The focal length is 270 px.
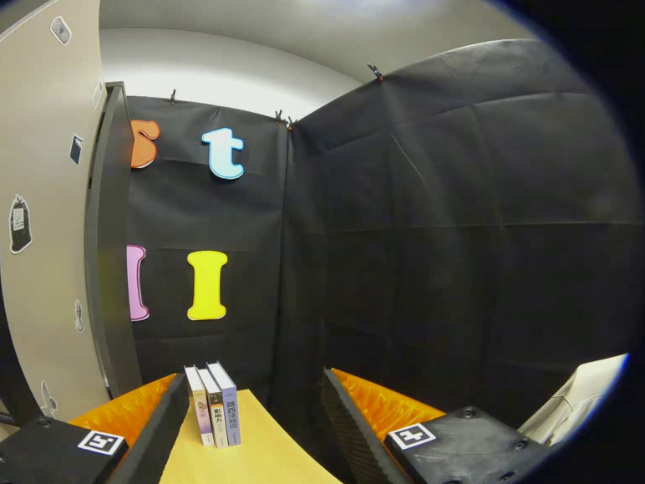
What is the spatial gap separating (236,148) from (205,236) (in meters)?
0.408

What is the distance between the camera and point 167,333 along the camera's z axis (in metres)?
0.675

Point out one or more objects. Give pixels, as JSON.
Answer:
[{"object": "wooden table", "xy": [249, 482]}]

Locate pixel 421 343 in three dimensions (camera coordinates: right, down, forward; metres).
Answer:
(0.232, 0.242, 0.521)

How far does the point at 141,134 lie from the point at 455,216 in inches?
36.90

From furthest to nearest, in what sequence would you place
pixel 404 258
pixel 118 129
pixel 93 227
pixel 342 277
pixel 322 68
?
pixel 322 68
pixel 342 277
pixel 404 258
pixel 118 129
pixel 93 227

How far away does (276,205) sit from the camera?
100.6cm

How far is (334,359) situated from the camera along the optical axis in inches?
27.75

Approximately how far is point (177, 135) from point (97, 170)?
2.180ft

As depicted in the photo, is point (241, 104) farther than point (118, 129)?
Yes

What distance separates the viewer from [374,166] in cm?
69.7

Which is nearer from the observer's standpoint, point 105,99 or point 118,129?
point 105,99

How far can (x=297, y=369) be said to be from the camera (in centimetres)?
82.0

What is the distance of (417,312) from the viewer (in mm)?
549

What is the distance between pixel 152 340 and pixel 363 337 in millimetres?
627

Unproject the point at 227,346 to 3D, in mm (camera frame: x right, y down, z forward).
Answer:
(-308, 410, 804)

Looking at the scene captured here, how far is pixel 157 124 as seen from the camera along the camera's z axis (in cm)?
71.1

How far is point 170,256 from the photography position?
28.13 inches
